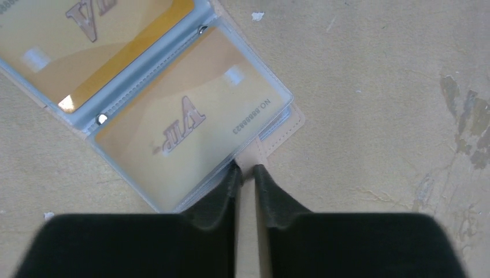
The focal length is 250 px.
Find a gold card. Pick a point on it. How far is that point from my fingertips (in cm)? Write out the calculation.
Where the fingertips would meet: pixel (247, 168), depth ≈ 15.0 cm
Gold card: pixel (204, 106), depth ≈ 12.8 cm
Ahead = object depth − fingertip depth = 12.8 − 15.0 = -2.2 cm
Right of the fingertips ≈ -2.1 cm
Down from the fingertips ≈ -3.4 cm
Total distance = √(ahead² + right² + down²) = √((-2.2)² + (-2.1)² + (-3.4)²) = 4.6 cm
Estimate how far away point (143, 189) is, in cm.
13.0
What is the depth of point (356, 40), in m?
0.156
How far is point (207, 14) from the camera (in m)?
0.132
